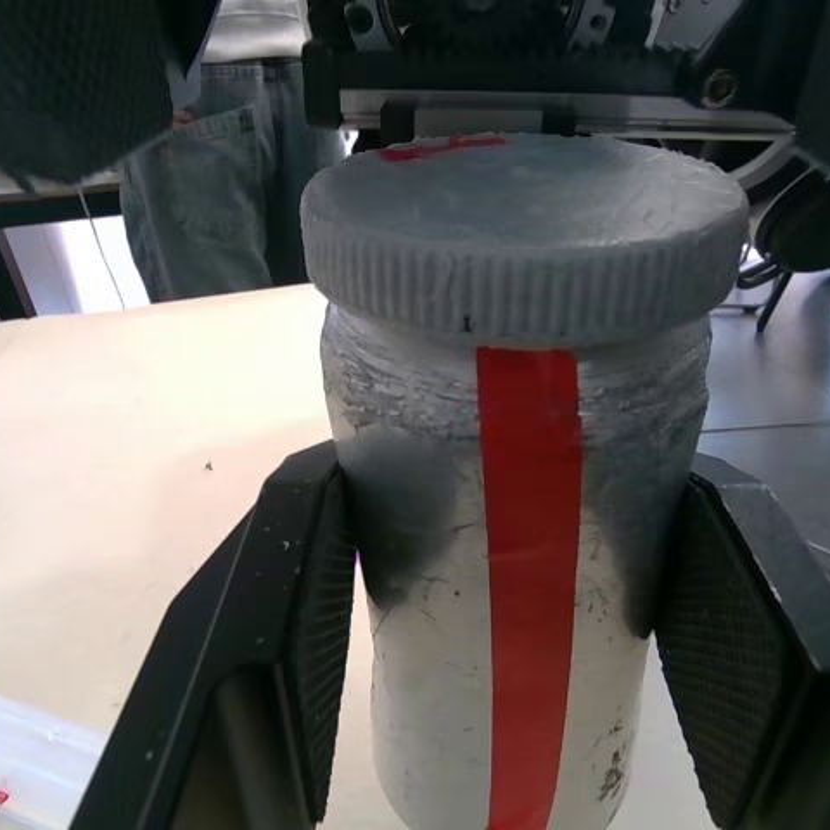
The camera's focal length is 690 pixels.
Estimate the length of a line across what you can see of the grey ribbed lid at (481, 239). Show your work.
Real span: about 4.3 cm
Endpoints: (305, 239), (744, 239)
Span in the image = 744 - 305 = 439 px
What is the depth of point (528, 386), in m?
0.063
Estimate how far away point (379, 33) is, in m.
0.088
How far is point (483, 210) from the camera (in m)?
0.064
